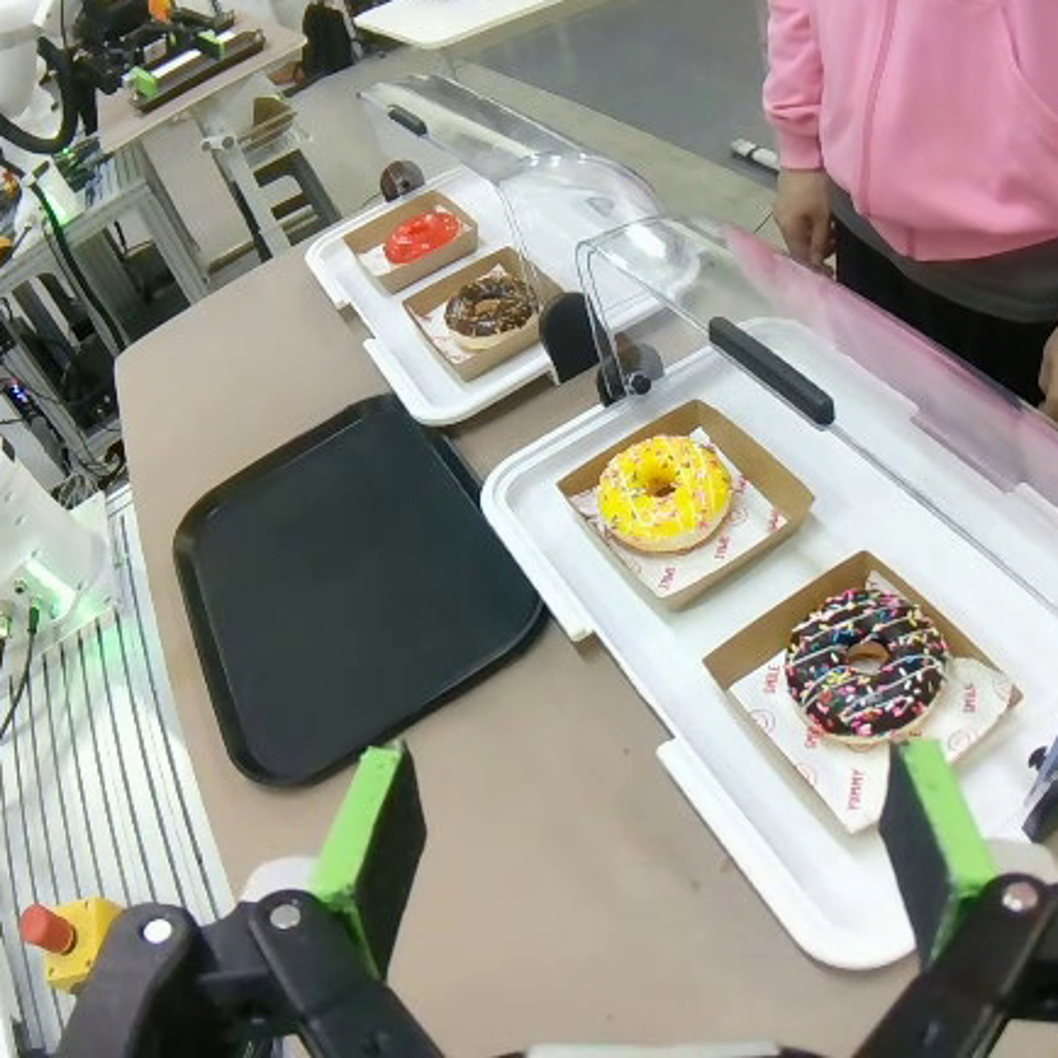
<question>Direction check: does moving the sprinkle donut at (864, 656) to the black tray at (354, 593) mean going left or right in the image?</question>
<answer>left</answer>
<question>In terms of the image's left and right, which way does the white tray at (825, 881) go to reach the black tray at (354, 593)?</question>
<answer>left</answer>
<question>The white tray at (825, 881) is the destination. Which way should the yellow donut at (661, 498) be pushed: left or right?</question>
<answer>right</answer>
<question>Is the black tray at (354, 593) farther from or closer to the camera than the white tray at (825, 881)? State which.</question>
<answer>farther</answer>
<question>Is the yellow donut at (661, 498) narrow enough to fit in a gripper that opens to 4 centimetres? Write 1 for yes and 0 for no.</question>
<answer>0</answer>
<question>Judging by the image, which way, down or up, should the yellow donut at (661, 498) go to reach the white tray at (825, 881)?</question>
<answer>down</answer>
